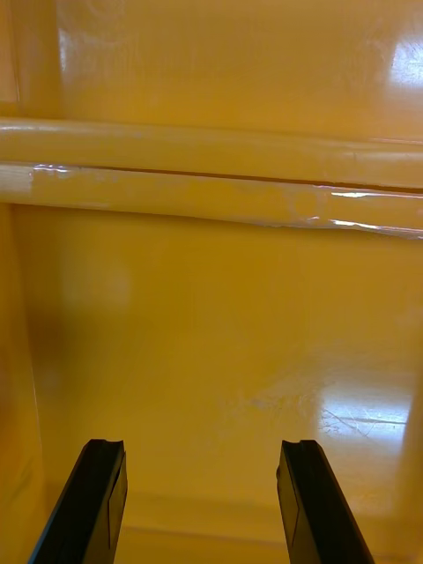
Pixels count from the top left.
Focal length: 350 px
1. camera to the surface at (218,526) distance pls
~276mm.
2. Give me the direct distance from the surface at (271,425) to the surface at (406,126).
~198mm.
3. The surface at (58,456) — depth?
~261mm.
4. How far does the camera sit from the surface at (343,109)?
~174mm.
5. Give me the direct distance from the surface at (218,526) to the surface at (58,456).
~138mm.
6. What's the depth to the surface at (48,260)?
~210mm.
